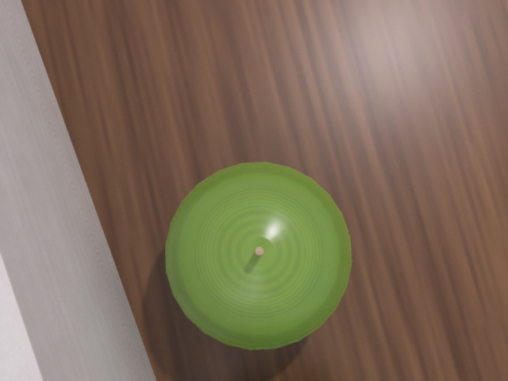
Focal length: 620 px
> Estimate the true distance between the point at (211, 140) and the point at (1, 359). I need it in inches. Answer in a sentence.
The distance is about 5.8 inches.
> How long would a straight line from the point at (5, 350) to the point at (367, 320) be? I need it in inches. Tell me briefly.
Somewhere around 6.3 inches.
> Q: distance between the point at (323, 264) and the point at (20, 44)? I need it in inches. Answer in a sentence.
That's roughly 5.8 inches.
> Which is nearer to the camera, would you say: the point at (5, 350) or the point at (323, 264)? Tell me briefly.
Closer: the point at (5, 350)
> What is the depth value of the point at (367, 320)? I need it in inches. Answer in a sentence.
Its depth is about 10.3 inches.
